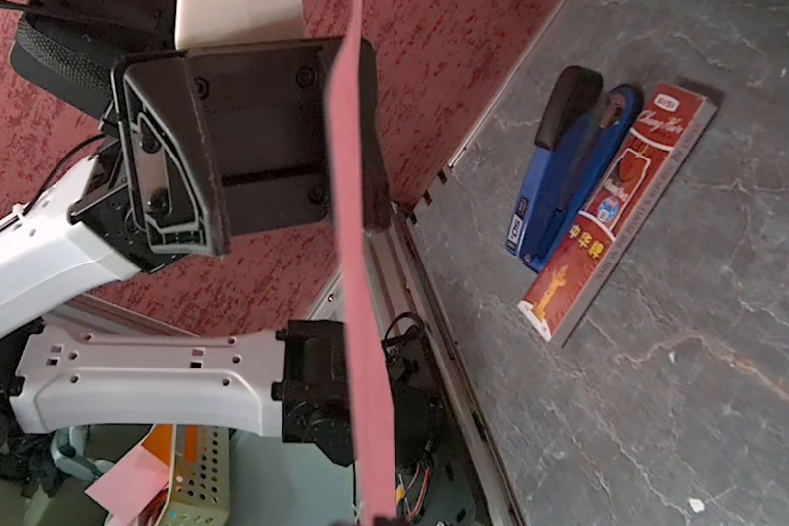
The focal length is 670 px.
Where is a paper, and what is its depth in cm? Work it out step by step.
Pixel: (135, 479)
Endpoints: (105, 509), (159, 461)
Apparent size = sqrt((159 - 105)^2 + (509 - 461)^2) = 72 px
Real size ≈ 8.8 cm
Distance from the camera = focal length * real size / apparent size = 670 * 8.8 / 72 = 81.9 cm
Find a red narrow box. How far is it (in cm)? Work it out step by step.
Pixel: (677, 112)
Endpoints: (539, 331), (691, 91)
Apparent size = sqrt((691 - 539)^2 + (331 - 91)^2) = 284 px
Real size ≈ 19.4 cm
Distance from the camera = focal length * real size / apparent size = 670 * 19.4 / 284 = 45.8 cm
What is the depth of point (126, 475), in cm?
84.5
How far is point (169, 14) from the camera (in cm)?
31.4
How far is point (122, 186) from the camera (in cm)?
35.6
